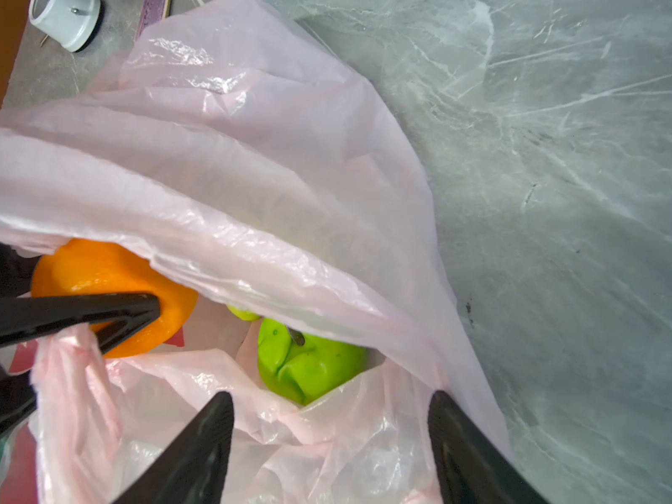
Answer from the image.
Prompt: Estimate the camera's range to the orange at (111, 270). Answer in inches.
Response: 5.1 inches

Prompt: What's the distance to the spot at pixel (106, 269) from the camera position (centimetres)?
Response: 12.8 centimetres

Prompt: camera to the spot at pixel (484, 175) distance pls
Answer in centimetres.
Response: 19.1 centimetres

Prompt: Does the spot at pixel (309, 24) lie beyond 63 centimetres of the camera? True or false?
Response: false

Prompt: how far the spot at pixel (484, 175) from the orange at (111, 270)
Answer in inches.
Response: 8.7 inches

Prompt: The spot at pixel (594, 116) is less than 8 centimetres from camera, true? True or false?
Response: false

